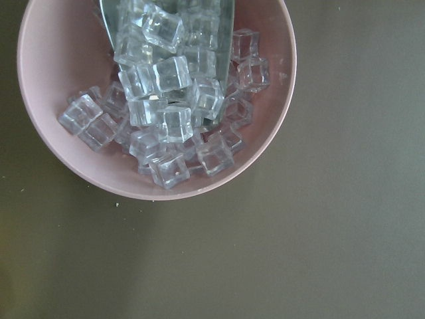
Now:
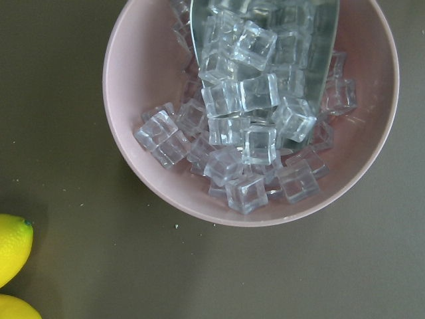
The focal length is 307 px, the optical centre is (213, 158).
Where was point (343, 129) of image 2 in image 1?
[260, 105]
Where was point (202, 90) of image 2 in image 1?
[119, 74]
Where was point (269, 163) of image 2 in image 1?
[183, 141]
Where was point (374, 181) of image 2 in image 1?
[297, 151]
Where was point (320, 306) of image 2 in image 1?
[253, 266]
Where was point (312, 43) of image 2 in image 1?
[220, 25]
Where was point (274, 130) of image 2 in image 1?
[188, 110]
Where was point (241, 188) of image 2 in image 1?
[160, 165]
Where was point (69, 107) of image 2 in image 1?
[0, 95]
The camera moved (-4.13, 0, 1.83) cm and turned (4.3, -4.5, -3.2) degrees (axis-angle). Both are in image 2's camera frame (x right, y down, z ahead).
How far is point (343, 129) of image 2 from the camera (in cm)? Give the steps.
In image 1: (260, 105)
Lens distortion: small
With the camera's turn undone = (260, 105) rotated by (-4.3, 4.5, 3.2) degrees = (287, 131)
Parallax in x = 287 − 343 = -56 px
Pixels from centre = 287 − 213 = 74 px
Depth = (focal length × move right − pixels from centre × move ahead) ÷ parallax = (307 × (-4.13) − 74 × 1.83) ÷ (-56) = (-1267.91 − 135.42) ÷ (-56) = -1403.33 ÷ (-56) = 25.1 cm
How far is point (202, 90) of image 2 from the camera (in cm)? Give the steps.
In image 1: (119, 74)
Lens distortion: small
With the camera's turn undone = (119, 74) rotated by (-4.3, 4.5, 3.2) degrees = (150, 95)
Parallax in x = 150 − 202 = -52 px
Pixels from centre = 150 − 213 = -63 px
Depth = (focal length × move right − pixels from centre × move ahead) ÷ parallax = (307 × (-4.13) − (-63) × 1.83) ÷ (-52) = (-1267.91 − (-115.29)) ÷ (-52) = -1152.62 ÷ (-52) = 22.2 cm
